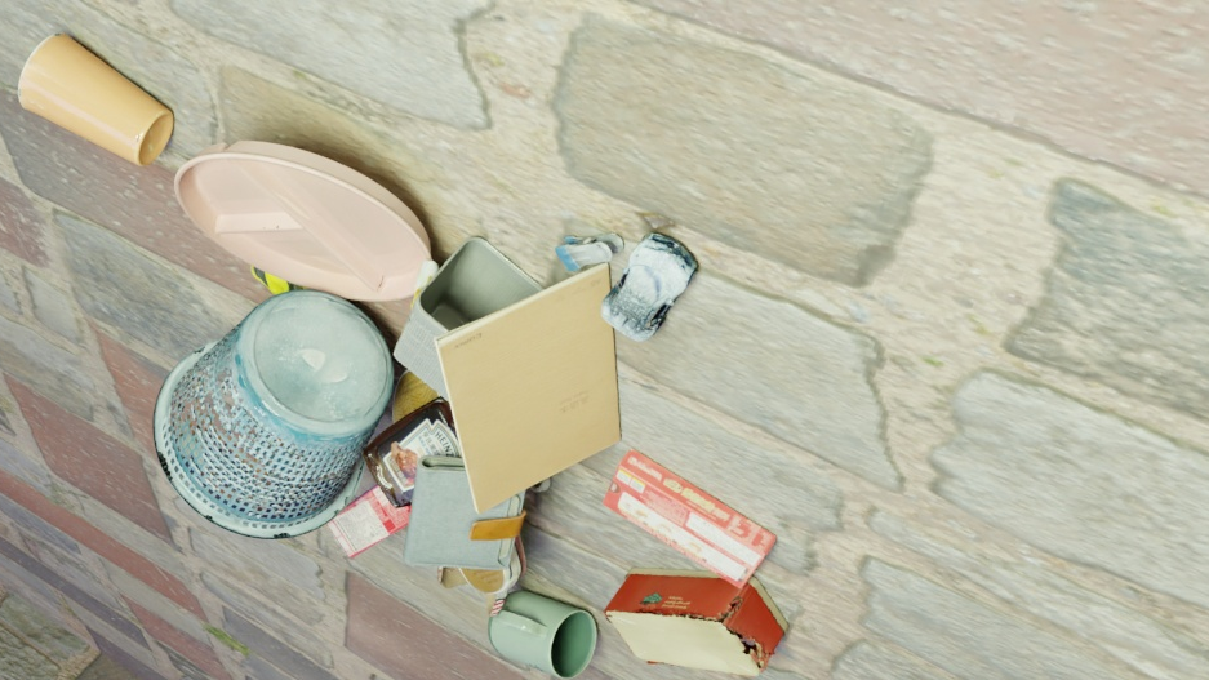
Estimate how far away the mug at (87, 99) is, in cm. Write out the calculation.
Edges: (26, 60), (170, 138)
True size ~ 15.1 cm
Size in the image = sqrt((170 - 26)**2 + (138 - 60)**2) = 164 px
Focal length ~ 1180 px
Distance = focal length * true size / size in the image = 1180 * 15.1 / 164 = 108.6 cm
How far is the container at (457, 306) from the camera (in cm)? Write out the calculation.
Edges: (507, 257), (407, 370)
True size ~ 12.8 cm
Size in the image = sqrt((507 - 407)**2 + (370 - 257)**2) = 151 px
Distance = focal length * true size / size in the image = 1180 * 12.8 / 151 = 100.0 cm
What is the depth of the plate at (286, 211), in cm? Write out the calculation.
Edges: (180, 168), (422, 273)
True size ~ 22.6 cm
Size in the image = sqrt((422 - 180)**2 + (273 - 168)**2) = 264 px
Distance = focal length * true size / size in the image = 1180 * 22.6 / 264 = 101.0 cm
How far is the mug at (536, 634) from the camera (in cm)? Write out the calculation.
Edges: (489, 618), (595, 652)
True size ~ 12.8 cm
Size in the image = sqrt((595 - 489)**2 + (652 - 618)**2) = 111 px
Distance = focal length * true size / size in the image = 1180 * 12.8 / 111 = 136.1 cm
